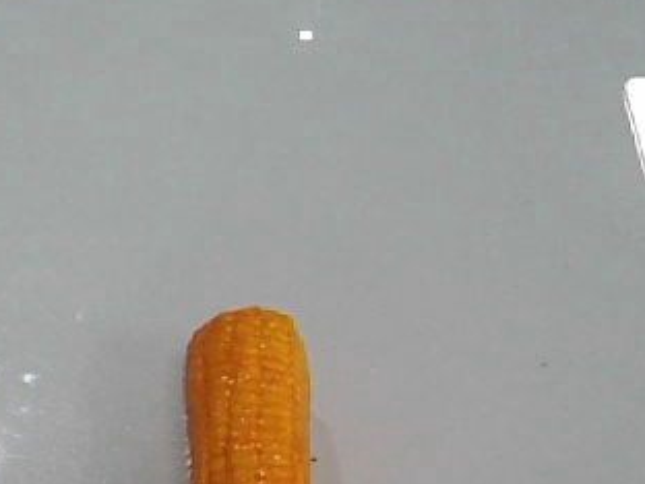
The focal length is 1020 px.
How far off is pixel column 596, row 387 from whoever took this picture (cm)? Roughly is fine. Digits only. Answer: 40
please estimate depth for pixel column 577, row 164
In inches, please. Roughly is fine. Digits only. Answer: 19
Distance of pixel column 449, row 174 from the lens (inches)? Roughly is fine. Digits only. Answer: 18
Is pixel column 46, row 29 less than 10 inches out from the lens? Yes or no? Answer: no
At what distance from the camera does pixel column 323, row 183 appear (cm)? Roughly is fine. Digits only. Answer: 46
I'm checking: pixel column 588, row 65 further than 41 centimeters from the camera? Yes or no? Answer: yes
